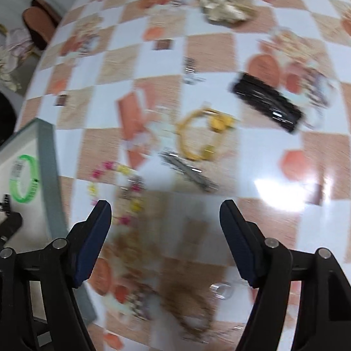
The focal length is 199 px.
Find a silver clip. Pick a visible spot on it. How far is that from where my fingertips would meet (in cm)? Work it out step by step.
Where the fingertips would meet: at (166, 208), depth: about 12.9 cm
Silver clip: at (189, 172), depth: about 19.1 cm
Forward = object depth - fingertip depth = 19.1 - 12.9 = 6.2 cm
Right of the fingertips: about 2.3 cm
Down from the fingertips: about -1.8 cm
Straight-line distance = sqrt(forward^2 + right^2 + down^2) = sqrt(6.2^2 + 2.3^2 + (-1.8)^2) = 6.9 cm
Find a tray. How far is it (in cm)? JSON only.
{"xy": [49, 159], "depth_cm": 24.1}
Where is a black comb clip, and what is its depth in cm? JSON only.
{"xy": [267, 104], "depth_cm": 17.4}
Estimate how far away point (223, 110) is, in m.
0.194
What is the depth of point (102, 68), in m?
0.268
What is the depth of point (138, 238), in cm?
19.2
